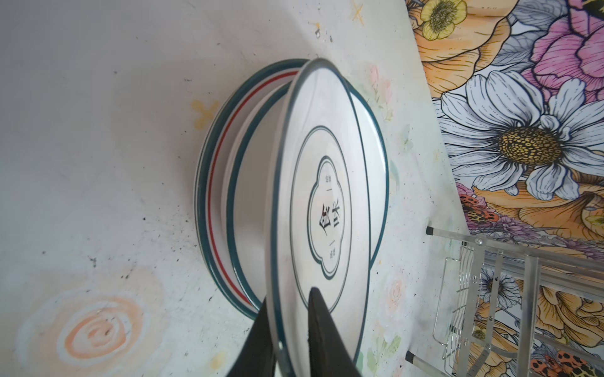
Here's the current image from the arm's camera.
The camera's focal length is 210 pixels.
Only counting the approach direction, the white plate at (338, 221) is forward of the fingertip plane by 72 millimetres.
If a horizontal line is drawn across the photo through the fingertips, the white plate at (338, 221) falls above it.
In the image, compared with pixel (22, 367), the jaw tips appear higher.
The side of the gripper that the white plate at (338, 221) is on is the right.
